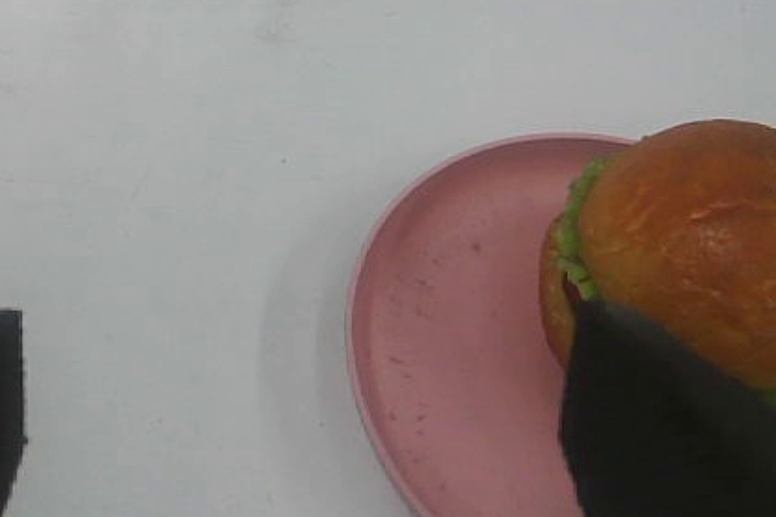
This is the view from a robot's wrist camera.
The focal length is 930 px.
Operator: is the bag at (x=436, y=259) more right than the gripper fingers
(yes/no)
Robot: no bag visible
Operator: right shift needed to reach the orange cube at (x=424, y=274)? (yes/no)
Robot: no orange cube in view
